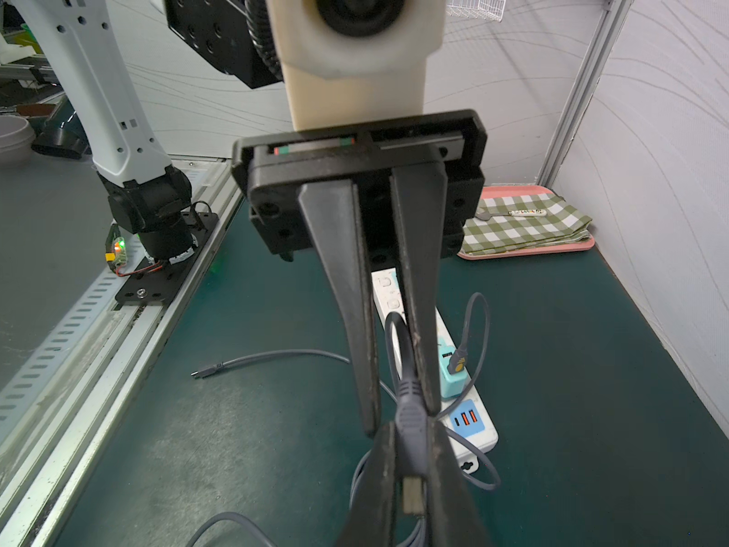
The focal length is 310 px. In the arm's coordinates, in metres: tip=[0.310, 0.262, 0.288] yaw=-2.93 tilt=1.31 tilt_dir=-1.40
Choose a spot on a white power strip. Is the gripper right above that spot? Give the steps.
White power strip: at (469, 420)
Spot straight below the gripper: (408, 441)
Error right in the picture ≈ 0.109 m
Error up in the picture ≈ 0.116 m
Picture right, in the arm's axes = (cos(yaw), sin(yaw)) = (cos(-2.93), sin(-2.93)) = (-0.978, -0.210)
Picture up, in the arm's axes = (-sin(yaw), cos(yaw)) = (0.210, -0.978)
Move = error right × picture right + error up × picture up = 0.109 × (-0.978, -0.210) + 0.116 × (0.210, -0.978) = (-0.082, -0.136) m
New position = tip + move = (0.310, 0.262) + (-0.082, -0.136) = (0.228, 0.126) m
Length of the move = √((-0.082)² + (-0.136)²) = 0.159 m
Lined up (within 0.02 m)? 0.159 ≥ 0.02, so no
